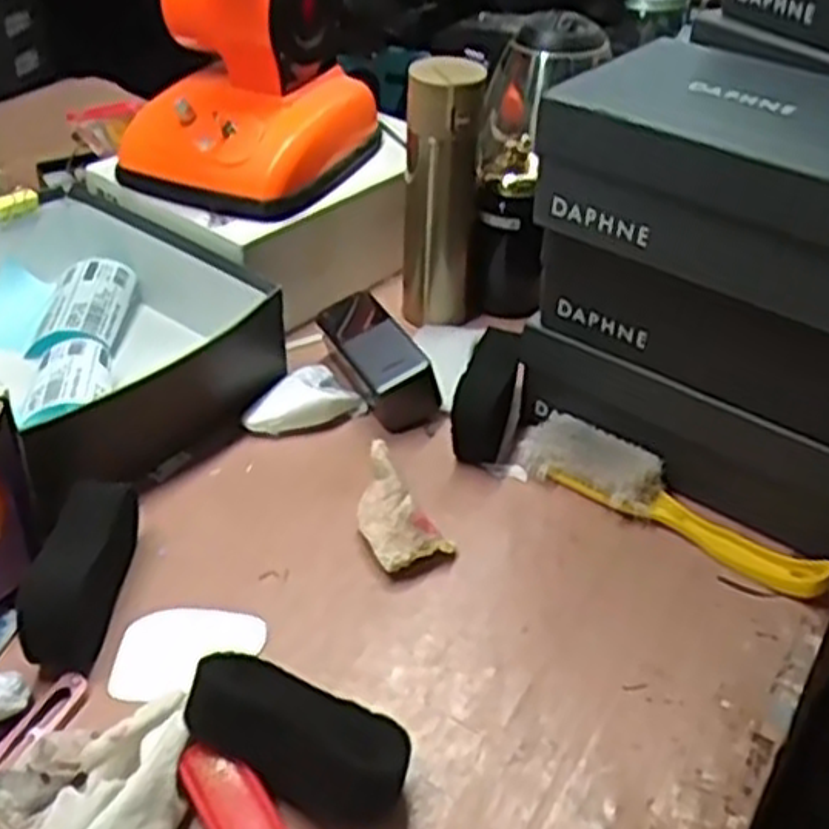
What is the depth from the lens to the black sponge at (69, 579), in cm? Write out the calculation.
Opposite edges: (114, 482), (46, 678)
Real size parallel to the image plane ≈ 13.2 cm
Apparent size = √((114 - 46)² + (678 - 482)²) = 207 px
Focal length ≈ 1020 px
Depth = focal length · real size / apparent size = 1020 · 13.2 / 207 = 65.0 cm
